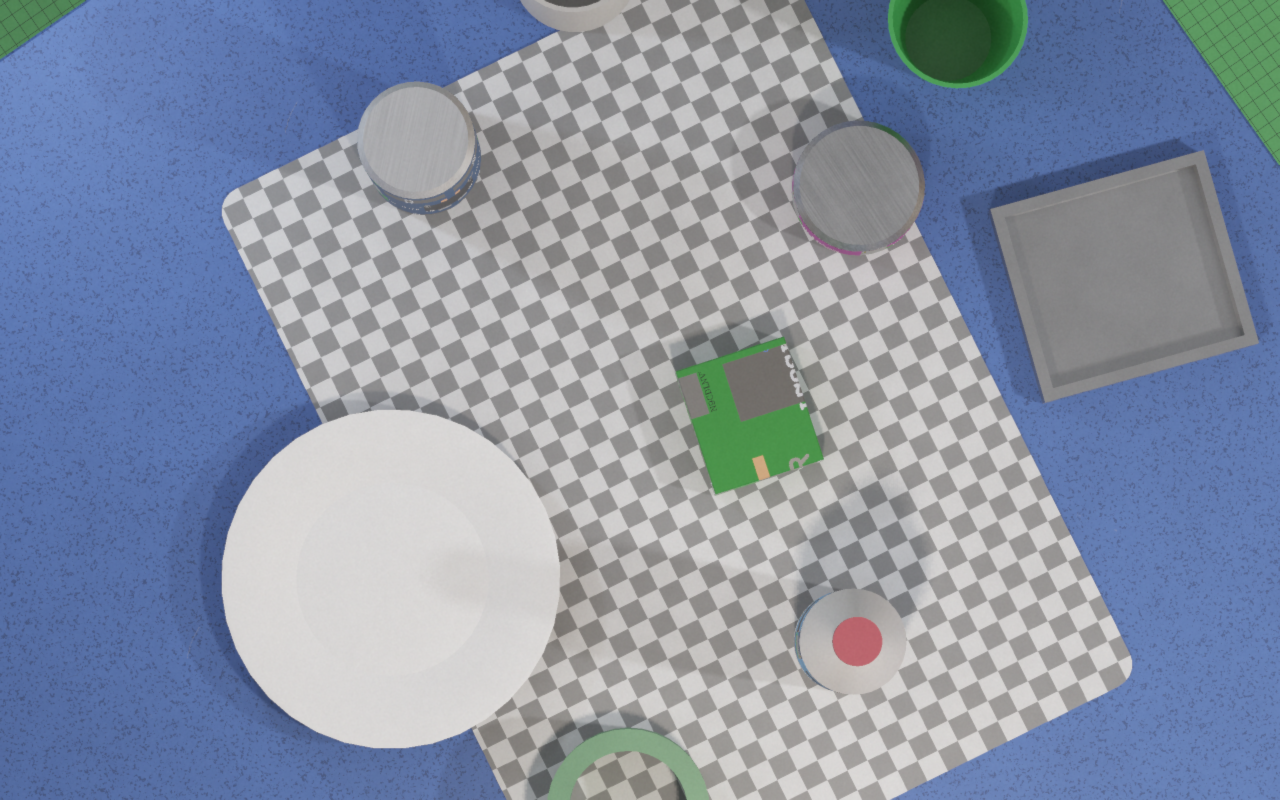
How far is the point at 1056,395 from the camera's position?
2.746 metres

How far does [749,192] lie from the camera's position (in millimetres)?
2770

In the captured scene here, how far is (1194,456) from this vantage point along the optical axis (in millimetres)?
2762

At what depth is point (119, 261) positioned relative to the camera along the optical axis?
9.088ft

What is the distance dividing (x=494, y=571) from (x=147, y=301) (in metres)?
0.287

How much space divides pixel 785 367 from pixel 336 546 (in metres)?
0.313

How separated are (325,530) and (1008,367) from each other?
0.456 metres

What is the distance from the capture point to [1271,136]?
3.635 meters

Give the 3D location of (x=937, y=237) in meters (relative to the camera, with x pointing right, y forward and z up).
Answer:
(0.194, 2.770, 0.106)

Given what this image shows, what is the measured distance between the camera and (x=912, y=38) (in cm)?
277.4

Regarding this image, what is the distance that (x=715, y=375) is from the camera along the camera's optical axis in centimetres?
273.5

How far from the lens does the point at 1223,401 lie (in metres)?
2.764

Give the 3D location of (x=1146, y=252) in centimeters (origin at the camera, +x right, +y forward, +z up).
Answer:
(33.0, 276.6, 9.6)

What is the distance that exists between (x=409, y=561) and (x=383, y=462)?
66mm
